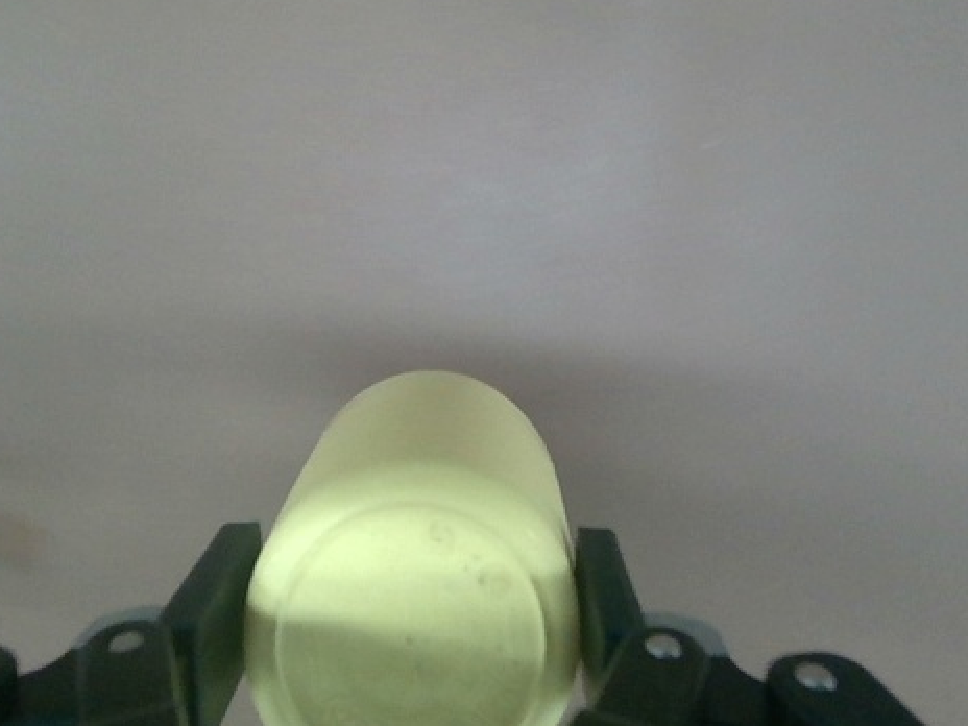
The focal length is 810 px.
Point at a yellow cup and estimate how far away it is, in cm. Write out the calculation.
Position in the image: (414, 608)
Endpoints: (255, 570), (570, 570)
Size in the image = 570 - 255 = 315 px
True size ≈ 5.5 cm
Distance = focal length * true size / size in the image = 810 * 5.5 / 315 = 14.1 cm
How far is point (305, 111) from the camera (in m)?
0.369
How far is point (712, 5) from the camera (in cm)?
35.7
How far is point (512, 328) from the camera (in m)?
0.363
